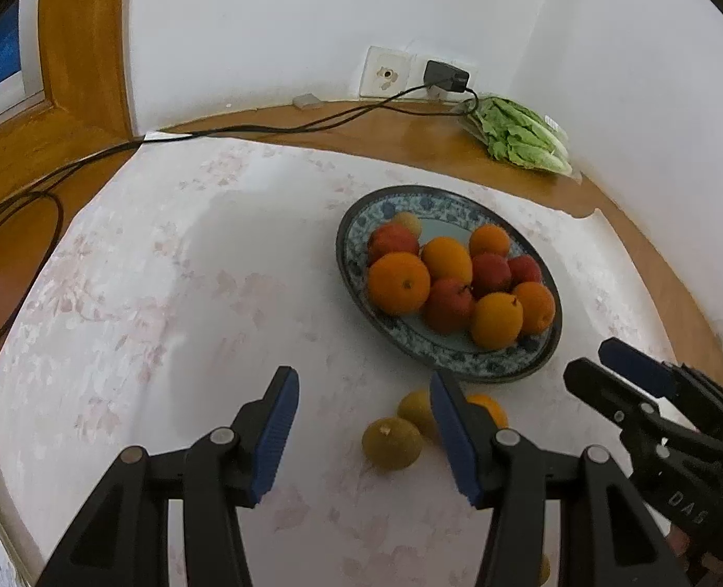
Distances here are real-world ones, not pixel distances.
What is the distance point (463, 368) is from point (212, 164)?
26.8cm

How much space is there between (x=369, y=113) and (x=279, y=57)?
15.2cm

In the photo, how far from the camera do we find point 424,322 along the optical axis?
7.52 inches

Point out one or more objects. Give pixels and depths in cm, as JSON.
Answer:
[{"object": "blue-patterned plate", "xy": [485, 377], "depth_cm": 16.3}, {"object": "bagged lettuce", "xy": [527, 138], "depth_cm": 40.1}]

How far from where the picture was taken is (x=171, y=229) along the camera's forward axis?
0.653 feet

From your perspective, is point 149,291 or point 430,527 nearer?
point 430,527

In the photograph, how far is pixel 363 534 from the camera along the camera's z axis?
0.12 m

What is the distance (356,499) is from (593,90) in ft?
2.50

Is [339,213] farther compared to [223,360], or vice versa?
[339,213]

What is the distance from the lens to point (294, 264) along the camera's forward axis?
20.4cm

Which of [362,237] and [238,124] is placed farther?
[238,124]

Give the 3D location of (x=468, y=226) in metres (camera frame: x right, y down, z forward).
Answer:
(0.093, -0.058, 0.263)

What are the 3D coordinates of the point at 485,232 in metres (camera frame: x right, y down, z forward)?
(0.091, -0.045, 0.222)

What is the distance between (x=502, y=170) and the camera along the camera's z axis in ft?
1.29

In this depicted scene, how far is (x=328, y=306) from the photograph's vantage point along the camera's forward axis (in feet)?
0.62

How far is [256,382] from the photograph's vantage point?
15.3 cm

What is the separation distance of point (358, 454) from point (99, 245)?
0.737 ft

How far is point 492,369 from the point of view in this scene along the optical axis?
0.17 metres
